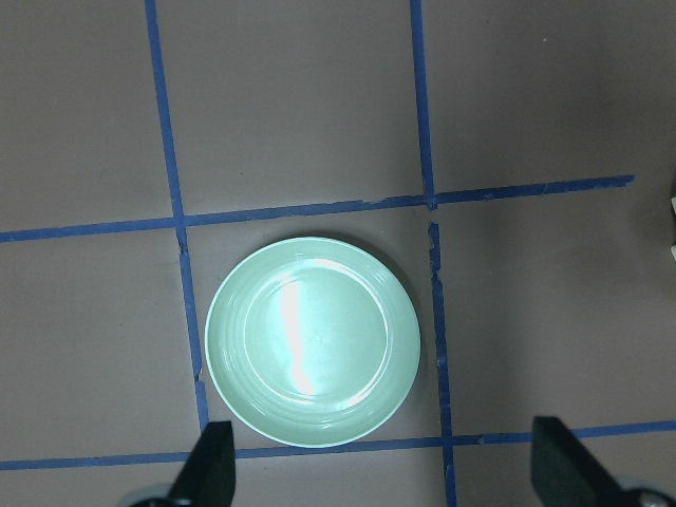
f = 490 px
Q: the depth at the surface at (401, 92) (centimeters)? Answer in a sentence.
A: From the viewpoint of this photo, the surface at (401, 92) is 45.4 cm away.
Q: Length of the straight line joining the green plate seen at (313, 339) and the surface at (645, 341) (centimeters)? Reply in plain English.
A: Straight-line distance, the green plate seen at (313, 339) to the surface at (645, 341): 32.3 cm.
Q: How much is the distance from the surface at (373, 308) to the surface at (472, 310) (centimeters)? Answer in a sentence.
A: The straight-line distance between the surface at (373, 308) and the surface at (472, 310) is 9.7 cm.
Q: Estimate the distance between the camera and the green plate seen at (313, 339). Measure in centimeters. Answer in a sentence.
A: Looking through the camera, the green plate seen at (313, 339) is about 48.4 cm away.
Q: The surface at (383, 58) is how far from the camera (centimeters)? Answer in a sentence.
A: The z-distance from the camera to the surface at (383, 58) is 45.1 cm.
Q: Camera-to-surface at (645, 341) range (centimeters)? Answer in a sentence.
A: The surface at (645, 341) has a depth from the camera of 47.2 cm.
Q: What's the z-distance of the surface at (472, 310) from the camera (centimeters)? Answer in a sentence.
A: The surface at (472, 310) has a depth from the camera of 47.6 cm.
